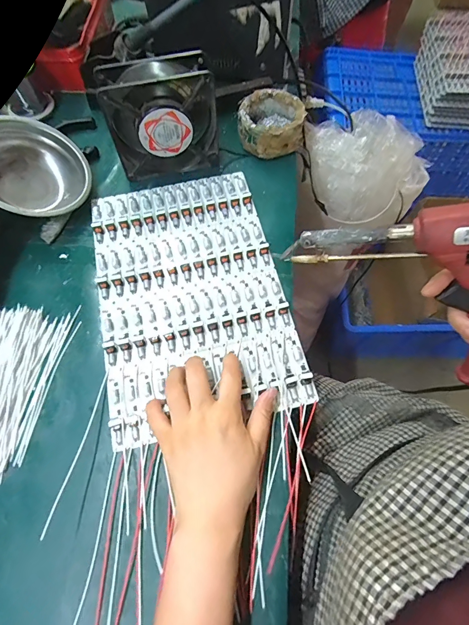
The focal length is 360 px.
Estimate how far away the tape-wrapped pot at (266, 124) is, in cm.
46.8
